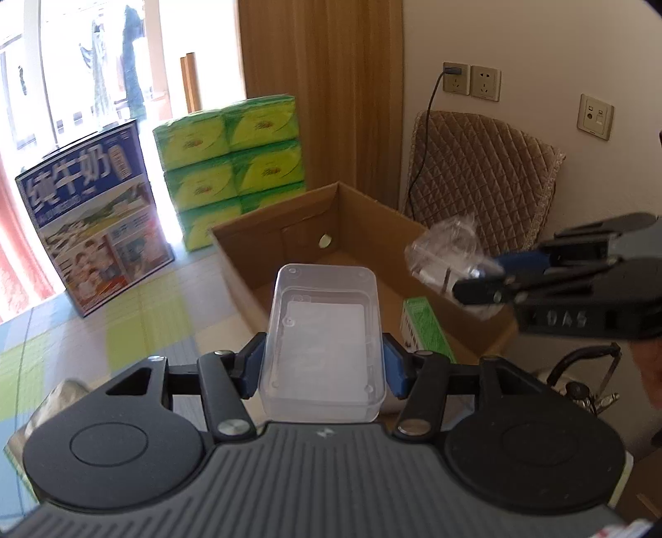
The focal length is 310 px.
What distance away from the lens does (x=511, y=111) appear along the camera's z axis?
1.911 ft

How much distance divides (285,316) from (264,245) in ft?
0.993

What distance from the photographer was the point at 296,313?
15.0cm

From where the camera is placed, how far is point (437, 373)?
85 mm

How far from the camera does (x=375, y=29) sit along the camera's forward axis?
25.07 inches

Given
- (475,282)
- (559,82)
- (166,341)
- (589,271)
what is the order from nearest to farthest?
(589,271) < (475,282) < (166,341) < (559,82)

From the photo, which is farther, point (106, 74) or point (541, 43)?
point (106, 74)

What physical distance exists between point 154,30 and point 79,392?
1433mm

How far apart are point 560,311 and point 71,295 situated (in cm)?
61.1

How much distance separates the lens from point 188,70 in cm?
71.9

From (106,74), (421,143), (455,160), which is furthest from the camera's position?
(106,74)

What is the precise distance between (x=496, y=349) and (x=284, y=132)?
0.486 metres

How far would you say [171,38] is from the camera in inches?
34.11

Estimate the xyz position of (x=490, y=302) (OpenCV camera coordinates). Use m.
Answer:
(0.101, 0.024, 0.168)

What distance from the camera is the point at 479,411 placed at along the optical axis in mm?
60

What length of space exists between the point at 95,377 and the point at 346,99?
0.790m

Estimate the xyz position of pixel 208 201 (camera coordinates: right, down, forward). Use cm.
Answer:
(-21.4, -11.4, 53.4)

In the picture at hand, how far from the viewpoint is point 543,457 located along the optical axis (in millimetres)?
41

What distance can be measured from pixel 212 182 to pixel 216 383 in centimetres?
50.5

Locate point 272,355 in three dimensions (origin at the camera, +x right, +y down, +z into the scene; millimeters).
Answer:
(-24, 41, 133)

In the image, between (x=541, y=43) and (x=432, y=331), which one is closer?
(x=432, y=331)

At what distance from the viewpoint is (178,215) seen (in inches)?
20.50
